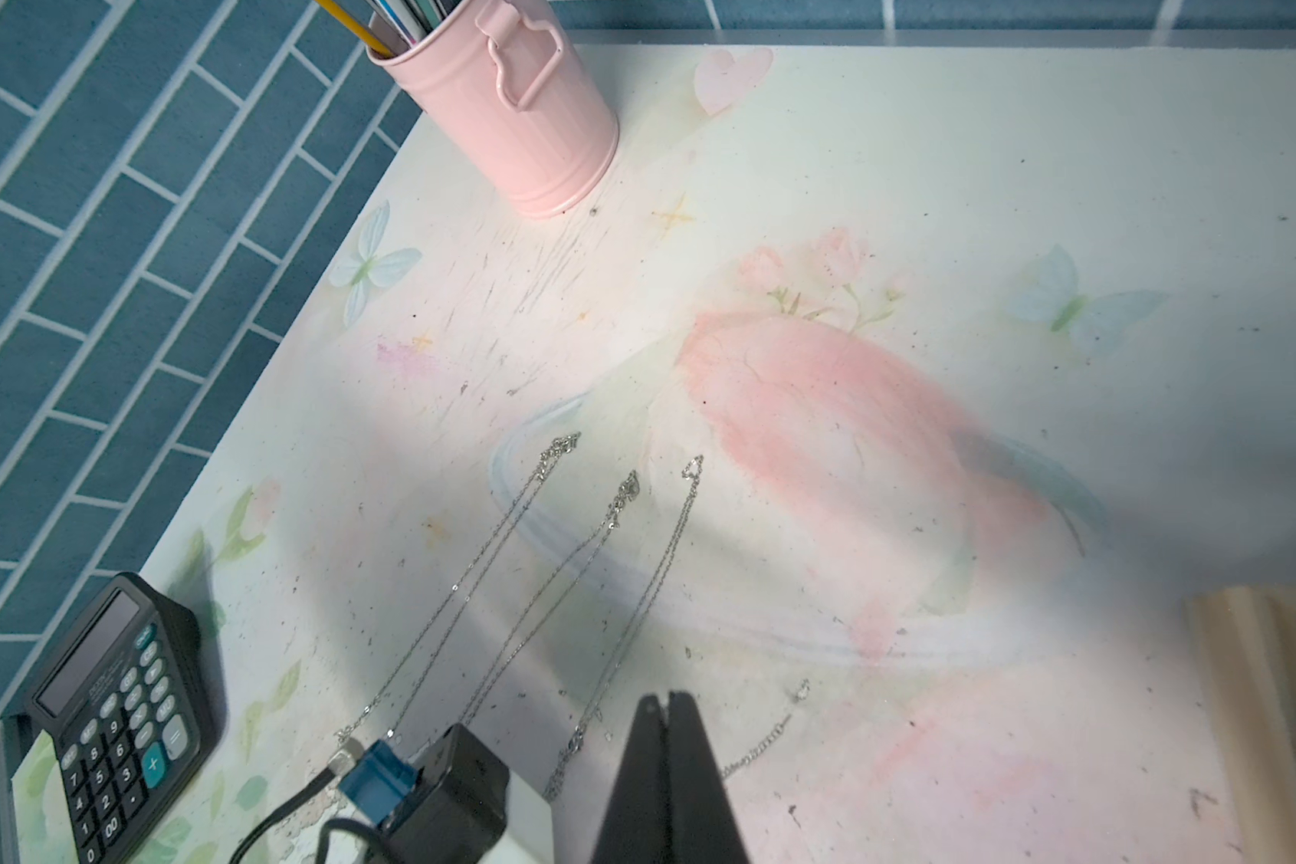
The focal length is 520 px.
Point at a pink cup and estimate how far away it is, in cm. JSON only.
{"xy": [497, 76], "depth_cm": 26.6}
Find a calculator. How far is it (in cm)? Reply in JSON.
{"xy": [119, 699], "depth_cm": 34.6}
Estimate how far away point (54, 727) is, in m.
0.36
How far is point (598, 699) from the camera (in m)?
0.23
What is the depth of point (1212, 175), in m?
0.19
